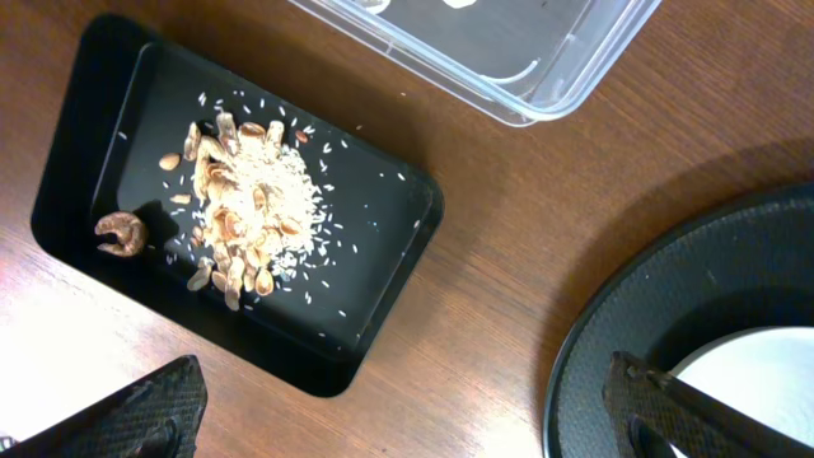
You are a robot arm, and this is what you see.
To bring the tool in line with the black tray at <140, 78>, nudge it left.
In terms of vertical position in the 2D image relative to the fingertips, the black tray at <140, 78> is further up.
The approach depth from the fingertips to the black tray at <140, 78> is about 0.256 meters.
